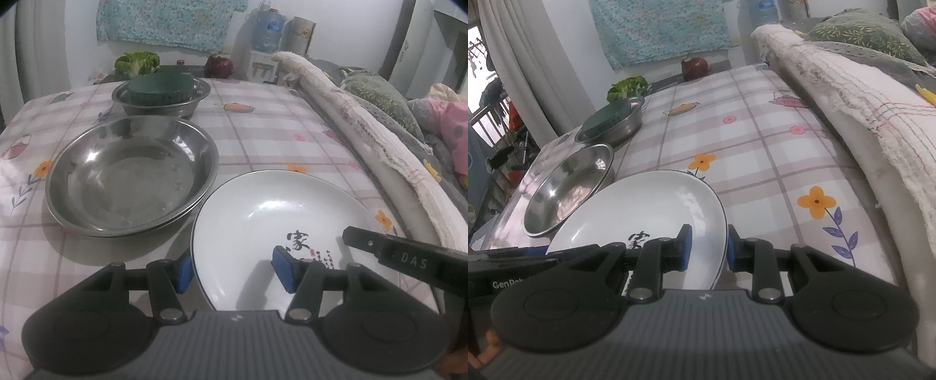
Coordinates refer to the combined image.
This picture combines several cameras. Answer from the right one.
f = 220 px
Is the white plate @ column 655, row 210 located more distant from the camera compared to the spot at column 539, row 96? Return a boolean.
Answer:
False
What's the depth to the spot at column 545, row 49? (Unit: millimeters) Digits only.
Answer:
1236
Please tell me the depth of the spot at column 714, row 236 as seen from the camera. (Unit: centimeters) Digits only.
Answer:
14.4
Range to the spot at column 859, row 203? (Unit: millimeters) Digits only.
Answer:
165
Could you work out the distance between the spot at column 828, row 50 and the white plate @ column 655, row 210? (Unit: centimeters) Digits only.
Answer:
43.8
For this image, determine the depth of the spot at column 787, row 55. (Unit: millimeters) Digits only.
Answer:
386
